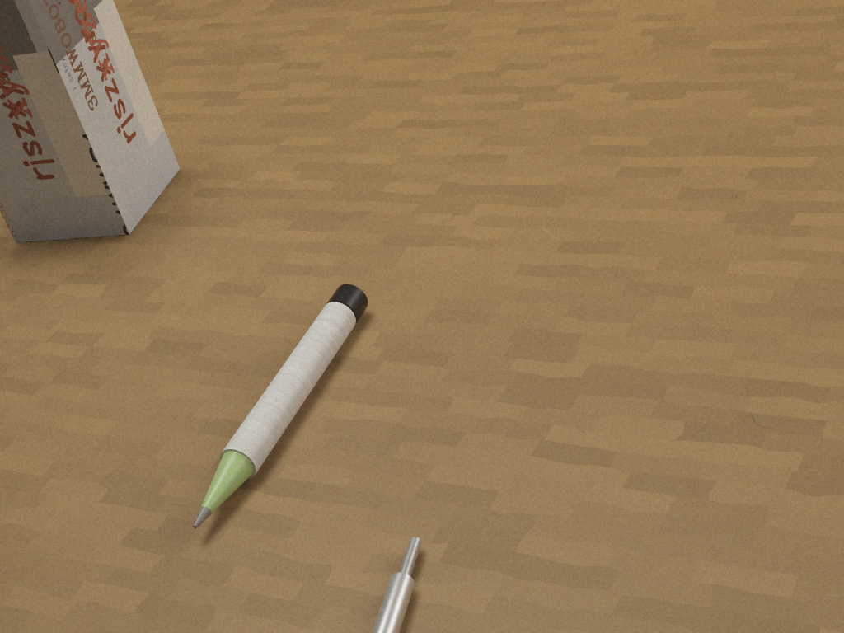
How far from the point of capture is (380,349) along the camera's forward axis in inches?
21.32

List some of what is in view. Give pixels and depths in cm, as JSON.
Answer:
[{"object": "marker", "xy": [283, 396], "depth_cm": 50.9}]

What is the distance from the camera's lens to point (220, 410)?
21.07 inches

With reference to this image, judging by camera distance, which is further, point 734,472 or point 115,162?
point 115,162

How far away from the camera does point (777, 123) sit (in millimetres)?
609

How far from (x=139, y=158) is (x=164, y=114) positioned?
0.110 meters

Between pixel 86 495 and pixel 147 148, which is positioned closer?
pixel 86 495

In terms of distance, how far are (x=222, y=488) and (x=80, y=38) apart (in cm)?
27.0

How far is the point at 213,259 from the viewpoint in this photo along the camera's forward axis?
63.6 centimetres

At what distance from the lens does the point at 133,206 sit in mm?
681

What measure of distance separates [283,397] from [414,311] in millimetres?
76

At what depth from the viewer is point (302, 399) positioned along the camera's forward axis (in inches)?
20.37

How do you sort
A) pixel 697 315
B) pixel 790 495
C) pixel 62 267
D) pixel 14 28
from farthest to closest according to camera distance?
pixel 62 267, pixel 14 28, pixel 697 315, pixel 790 495

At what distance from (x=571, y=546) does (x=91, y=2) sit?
14.92 inches

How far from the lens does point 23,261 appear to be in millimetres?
683

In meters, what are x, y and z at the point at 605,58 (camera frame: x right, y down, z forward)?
(0.095, -0.133, 0.707)

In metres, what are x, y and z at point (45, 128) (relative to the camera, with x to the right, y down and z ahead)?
(-0.179, -0.089, 0.651)

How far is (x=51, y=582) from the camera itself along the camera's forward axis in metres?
0.476
